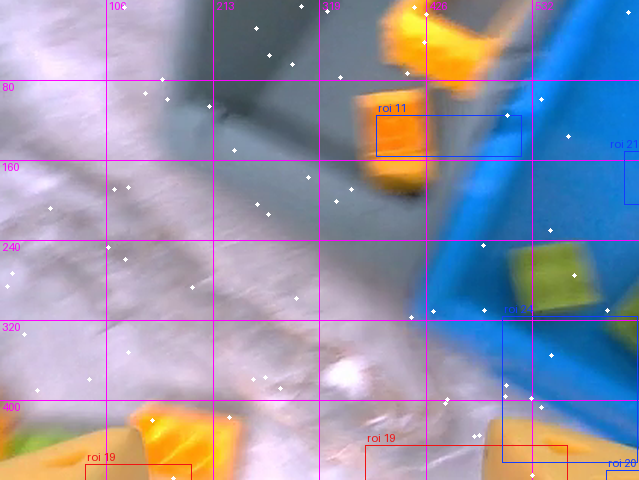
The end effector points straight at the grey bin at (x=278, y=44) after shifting 1.8 cm to the left and 2.0 cm up.
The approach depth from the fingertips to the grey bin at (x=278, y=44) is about 29.6 cm.
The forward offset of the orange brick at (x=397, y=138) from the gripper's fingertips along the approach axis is 23.3 cm.
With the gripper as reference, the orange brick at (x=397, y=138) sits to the right.
